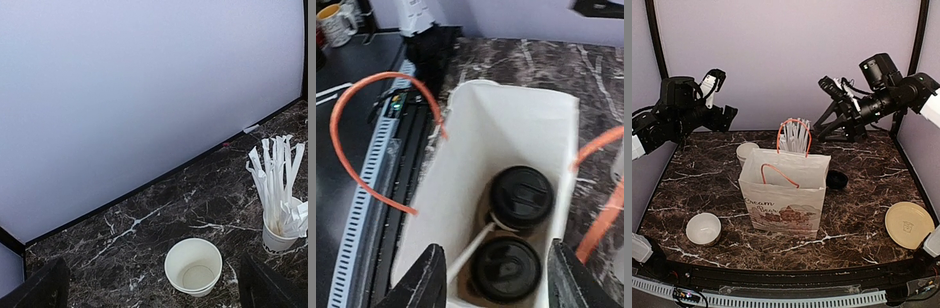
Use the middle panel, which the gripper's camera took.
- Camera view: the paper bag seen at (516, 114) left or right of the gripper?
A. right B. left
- A. right
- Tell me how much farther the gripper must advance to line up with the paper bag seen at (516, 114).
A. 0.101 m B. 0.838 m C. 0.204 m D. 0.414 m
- C. 0.204 m
